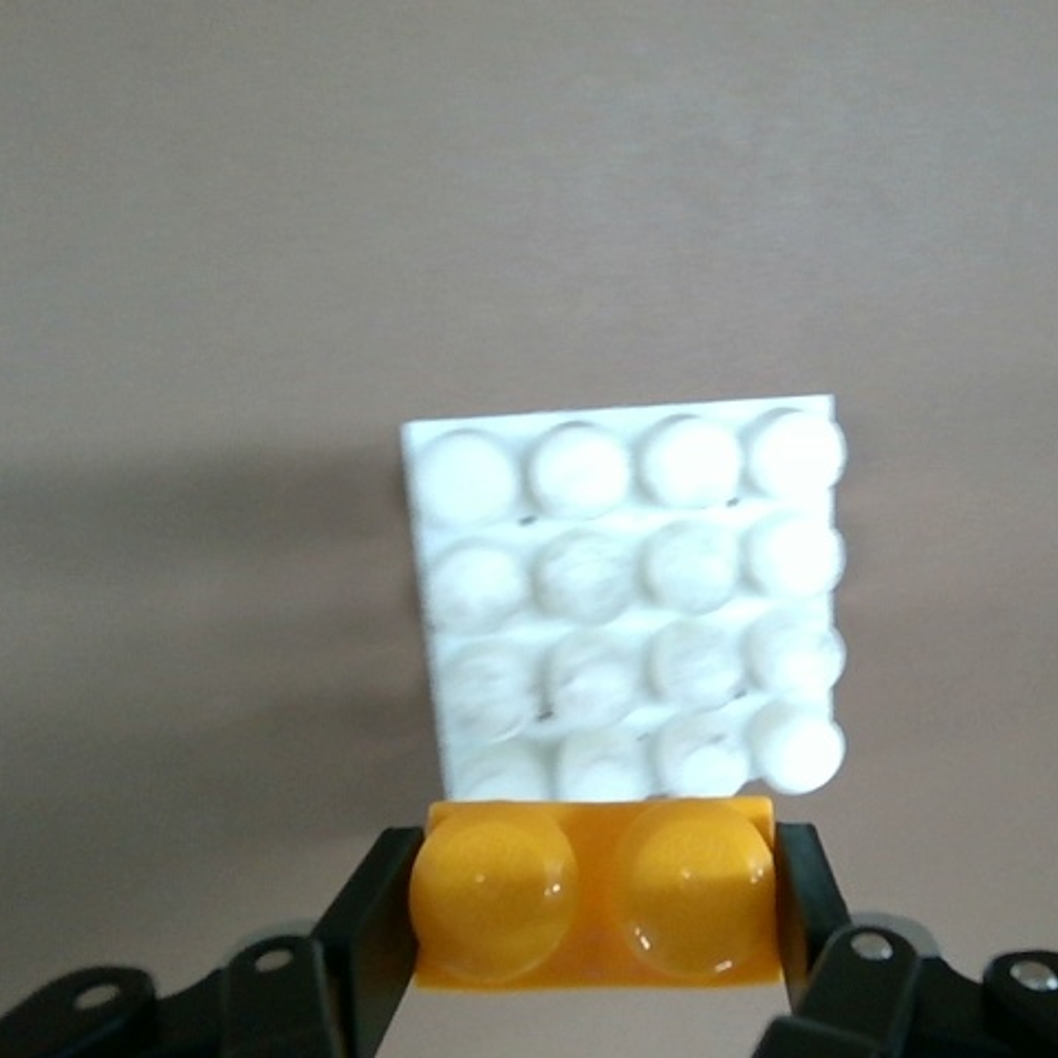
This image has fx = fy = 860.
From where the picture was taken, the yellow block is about 14 centimeters away.
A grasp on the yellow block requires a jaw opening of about 3 centimeters.
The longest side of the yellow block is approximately 6 centimeters.
